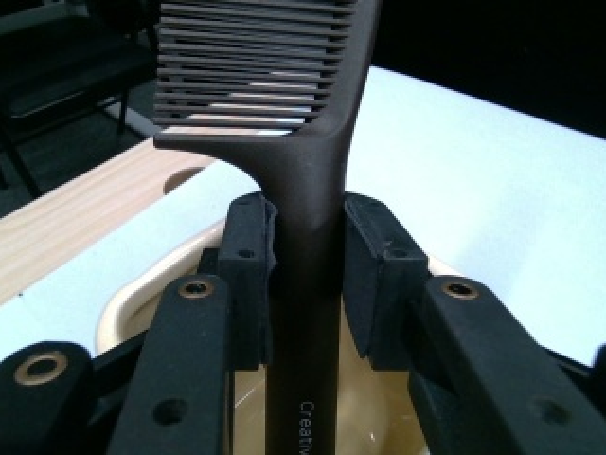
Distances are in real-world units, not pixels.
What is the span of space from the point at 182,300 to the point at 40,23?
4.242 feet

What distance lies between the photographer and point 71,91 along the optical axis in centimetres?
85.0

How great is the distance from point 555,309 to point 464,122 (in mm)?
196

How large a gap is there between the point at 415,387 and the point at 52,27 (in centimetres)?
128.2

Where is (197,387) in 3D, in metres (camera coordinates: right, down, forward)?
(-0.014, 0.021, 0.052)

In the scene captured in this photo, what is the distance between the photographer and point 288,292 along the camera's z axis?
0.101 metres

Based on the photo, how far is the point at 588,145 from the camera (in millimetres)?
361

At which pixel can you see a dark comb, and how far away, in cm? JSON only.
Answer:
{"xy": [305, 190], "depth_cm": 9.8}

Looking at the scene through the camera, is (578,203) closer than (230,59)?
No

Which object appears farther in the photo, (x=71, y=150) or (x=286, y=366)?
(x=71, y=150)

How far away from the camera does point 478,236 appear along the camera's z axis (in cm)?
27.9

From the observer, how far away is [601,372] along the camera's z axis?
0.065 m

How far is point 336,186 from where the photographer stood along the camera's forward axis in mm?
101

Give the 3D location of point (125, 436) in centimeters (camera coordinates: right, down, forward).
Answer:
(-2.0, 2.4, 4.5)

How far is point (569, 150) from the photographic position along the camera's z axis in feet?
1.162

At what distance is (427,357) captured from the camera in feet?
0.249

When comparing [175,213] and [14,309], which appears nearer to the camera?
[14,309]

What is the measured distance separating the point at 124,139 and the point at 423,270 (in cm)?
155.8
